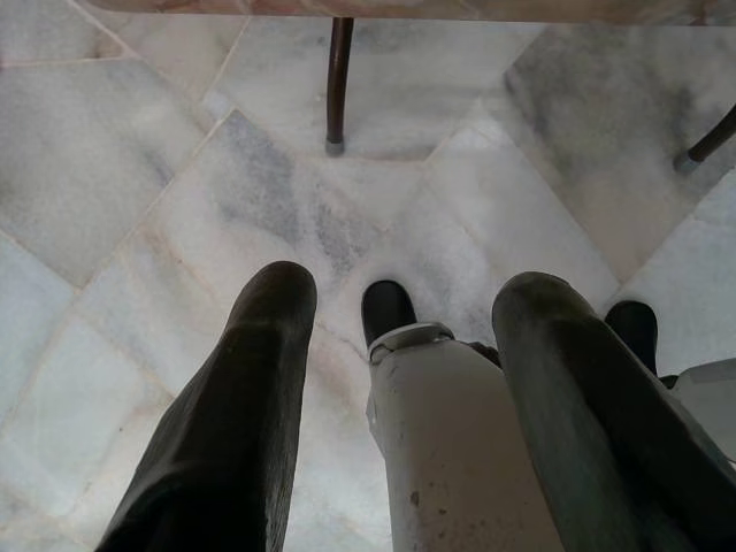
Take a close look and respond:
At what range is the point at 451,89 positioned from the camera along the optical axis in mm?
611

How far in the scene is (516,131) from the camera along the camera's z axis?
612 mm

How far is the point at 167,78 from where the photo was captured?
0.609 meters

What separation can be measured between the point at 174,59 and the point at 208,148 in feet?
0.412

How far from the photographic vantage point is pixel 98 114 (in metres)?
0.614

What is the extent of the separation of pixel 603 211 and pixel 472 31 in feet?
0.965

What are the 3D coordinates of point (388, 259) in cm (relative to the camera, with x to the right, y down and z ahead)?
(2.0, -1.3, 61.5)

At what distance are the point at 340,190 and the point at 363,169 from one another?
41mm

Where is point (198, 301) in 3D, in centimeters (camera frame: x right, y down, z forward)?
(-23.4, 4.4, 61.6)

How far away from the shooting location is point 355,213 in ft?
2.012

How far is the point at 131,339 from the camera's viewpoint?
618 millimetres

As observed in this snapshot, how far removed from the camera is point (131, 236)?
0.617m

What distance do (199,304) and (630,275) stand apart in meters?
0.575

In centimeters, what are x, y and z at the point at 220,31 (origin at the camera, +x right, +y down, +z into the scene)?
(-19.9, -30.9, 60.0)

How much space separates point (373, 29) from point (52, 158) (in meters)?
0.463

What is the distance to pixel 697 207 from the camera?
1.994 feet

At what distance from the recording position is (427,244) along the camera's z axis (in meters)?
0.615

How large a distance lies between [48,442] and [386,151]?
0.606m
